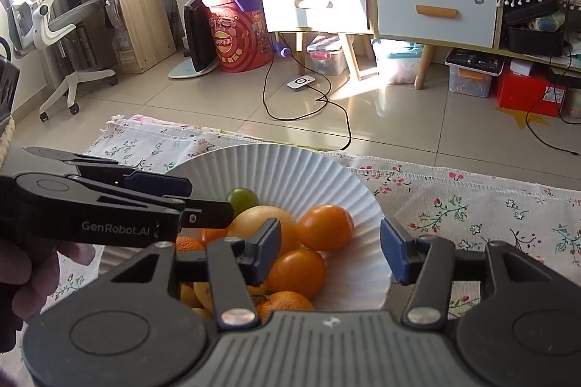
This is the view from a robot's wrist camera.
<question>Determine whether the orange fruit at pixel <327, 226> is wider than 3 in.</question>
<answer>no</answer>
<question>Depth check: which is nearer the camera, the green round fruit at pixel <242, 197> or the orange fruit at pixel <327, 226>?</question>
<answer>That would be the orange fruit.</answer>
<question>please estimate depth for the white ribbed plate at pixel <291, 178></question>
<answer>Approximately 10.1 in.</answer>
